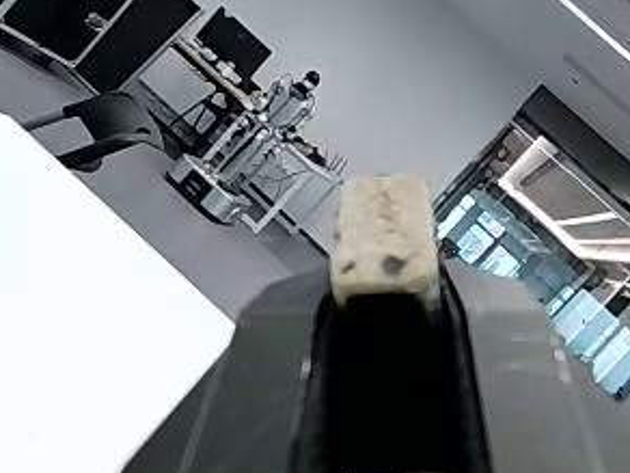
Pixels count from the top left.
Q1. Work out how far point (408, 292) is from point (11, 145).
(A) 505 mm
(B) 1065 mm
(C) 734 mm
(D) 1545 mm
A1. C

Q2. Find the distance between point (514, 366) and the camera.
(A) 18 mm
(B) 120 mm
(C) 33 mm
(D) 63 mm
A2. D

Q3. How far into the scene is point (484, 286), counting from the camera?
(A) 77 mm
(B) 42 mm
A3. A

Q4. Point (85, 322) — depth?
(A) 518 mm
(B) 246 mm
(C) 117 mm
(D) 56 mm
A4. A

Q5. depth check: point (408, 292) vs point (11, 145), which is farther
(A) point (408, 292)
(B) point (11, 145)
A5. B

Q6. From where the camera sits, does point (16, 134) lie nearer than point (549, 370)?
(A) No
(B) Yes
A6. A

